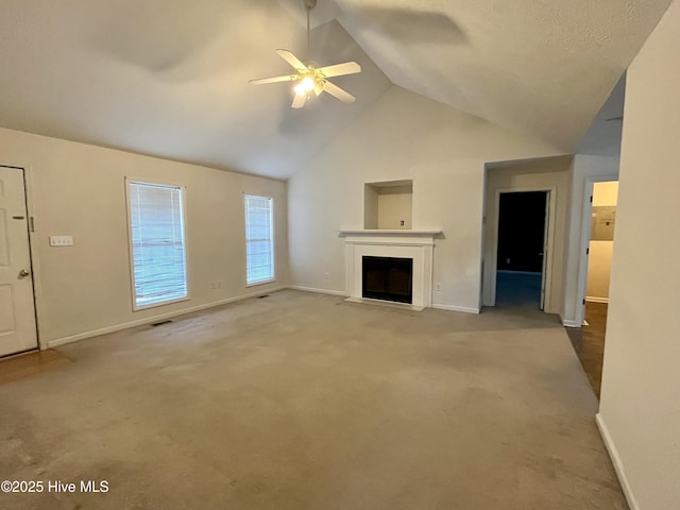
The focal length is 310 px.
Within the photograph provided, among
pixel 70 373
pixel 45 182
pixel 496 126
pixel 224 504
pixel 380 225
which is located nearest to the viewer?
pixel 224 504

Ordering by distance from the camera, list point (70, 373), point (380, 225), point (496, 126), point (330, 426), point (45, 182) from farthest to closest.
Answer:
point (380, 225), point (496, 126), point (45, 182), point (70, 373), point (330, 426)

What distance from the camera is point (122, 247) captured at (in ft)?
13.5

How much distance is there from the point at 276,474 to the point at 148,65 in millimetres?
3745

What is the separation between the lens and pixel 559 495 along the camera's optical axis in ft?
5.07

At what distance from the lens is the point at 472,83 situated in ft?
10.2

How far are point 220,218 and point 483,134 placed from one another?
14.7 ft

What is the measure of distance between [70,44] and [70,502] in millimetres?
3370

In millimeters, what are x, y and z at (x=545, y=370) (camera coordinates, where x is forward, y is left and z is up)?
(2898, -1940, -1088)

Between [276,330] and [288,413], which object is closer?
[288,413]

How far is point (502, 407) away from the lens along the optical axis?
230 centimetres

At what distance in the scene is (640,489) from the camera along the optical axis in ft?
4.61

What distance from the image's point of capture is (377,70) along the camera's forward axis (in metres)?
4.65

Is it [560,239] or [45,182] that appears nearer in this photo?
[45,182]

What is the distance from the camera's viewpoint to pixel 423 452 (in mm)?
1854

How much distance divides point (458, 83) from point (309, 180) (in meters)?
3.59

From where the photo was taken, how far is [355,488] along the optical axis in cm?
160

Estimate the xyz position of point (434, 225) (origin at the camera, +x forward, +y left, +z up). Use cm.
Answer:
(511, -156, 49)

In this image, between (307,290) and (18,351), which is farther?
(307,290)

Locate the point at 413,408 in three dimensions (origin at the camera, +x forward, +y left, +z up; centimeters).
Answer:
(230, -55, -115)

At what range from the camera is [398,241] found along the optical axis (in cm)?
538

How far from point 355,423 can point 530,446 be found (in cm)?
109

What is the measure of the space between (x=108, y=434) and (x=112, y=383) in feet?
2.66
